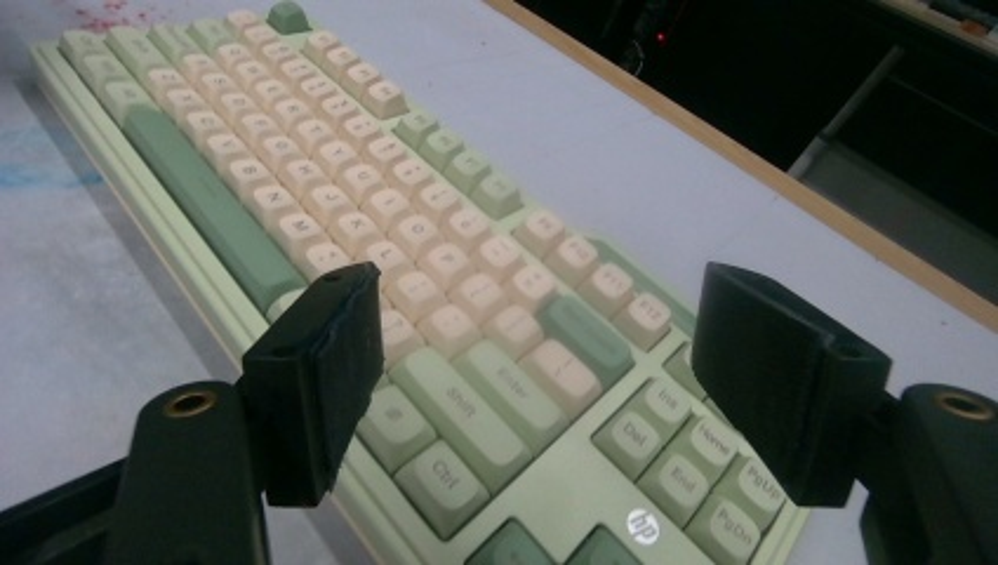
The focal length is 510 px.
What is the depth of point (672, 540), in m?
0.152
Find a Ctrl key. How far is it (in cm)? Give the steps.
Position in the image: (438, 481)
Edge pixels: (415, 456), (467, 518)
Apparent span = sqrt((467 - 415)**2 + (518 - 456)**2) = 81 px
True span ~ 2.2 cm
Distance from the camera = focal length * true span / apparent span = 510 * 2.2 / 81 = 13.9 cm
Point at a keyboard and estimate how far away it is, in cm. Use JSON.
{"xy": [549, 450], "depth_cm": 16.2}
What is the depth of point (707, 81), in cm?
161.0
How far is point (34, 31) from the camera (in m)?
0.278
